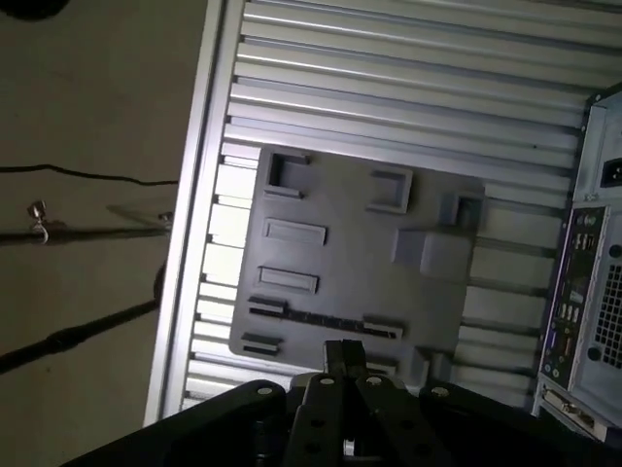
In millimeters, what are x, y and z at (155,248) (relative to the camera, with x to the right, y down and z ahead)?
(-479, 34, 1180)

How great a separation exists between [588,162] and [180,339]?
1.400ft

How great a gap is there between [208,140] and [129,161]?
93.2cm

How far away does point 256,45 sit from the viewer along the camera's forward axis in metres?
0.375

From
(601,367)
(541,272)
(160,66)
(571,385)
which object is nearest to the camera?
(601,367)

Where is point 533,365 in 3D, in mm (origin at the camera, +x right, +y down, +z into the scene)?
(216, 124, 370)

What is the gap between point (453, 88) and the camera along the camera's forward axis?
1.205ft

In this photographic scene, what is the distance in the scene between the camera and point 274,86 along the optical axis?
14.80 inches

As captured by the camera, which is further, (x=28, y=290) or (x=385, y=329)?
(x=28, y=290)

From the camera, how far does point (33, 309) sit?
1.204 m

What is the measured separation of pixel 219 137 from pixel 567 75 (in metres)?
0.340

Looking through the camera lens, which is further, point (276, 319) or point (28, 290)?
point (28, 290)

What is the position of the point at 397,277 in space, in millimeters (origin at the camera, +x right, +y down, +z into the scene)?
(83, 38, 368)

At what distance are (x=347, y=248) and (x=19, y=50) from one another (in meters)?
1.391

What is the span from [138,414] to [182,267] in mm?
1054

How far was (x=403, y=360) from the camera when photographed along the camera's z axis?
368mm

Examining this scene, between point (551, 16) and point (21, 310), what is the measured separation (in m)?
1.492

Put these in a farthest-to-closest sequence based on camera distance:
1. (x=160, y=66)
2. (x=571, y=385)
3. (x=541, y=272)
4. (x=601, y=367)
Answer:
(x=160, y=66) > (x=541, y=272) > (x=571, y=385) > (x=601, y=367)

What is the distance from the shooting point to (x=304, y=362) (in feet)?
1.218

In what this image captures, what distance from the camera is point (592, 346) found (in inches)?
11.77

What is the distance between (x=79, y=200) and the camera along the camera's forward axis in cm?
119.3

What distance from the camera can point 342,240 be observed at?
368 millimetres

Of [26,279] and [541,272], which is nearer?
[541,272]
